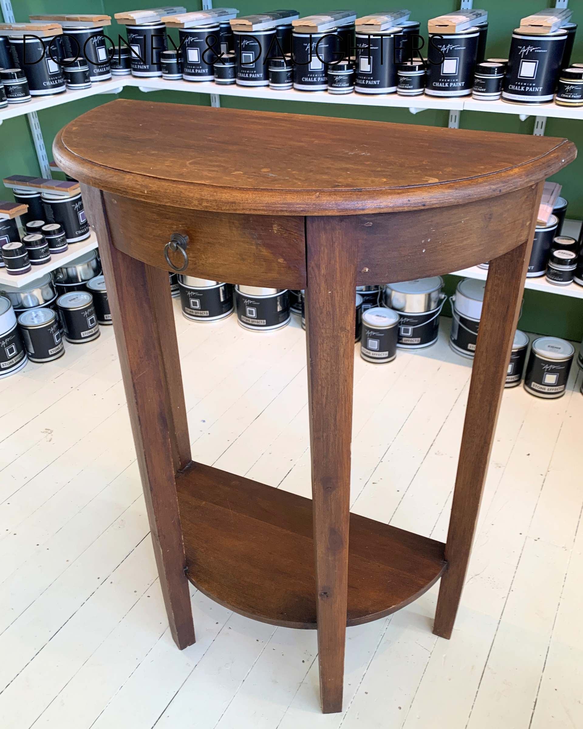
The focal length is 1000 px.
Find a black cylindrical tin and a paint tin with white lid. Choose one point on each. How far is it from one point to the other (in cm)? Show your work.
Black cylindrical tin: pixel (466, 315), depth ≈ 223.8 cm
Paint tin with white lid: pixel (549, 367), depth ≈ 211.8 cm
Offset in the image plane ≈ 19.2 cm
Depth offset = 223.8 - 211.8 = 12.0 cm
Total distance = √(offset in the image plane² + depth offset²) = √(19.2² + 12.0²) = 22.6 cm
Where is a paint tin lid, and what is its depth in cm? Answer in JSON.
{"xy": [417, 286], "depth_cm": 230.0}
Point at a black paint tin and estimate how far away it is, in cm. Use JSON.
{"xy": [533, 67], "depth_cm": 186.1}
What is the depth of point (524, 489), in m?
1.91
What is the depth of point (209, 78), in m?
2.18
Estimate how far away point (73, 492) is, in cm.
193.4
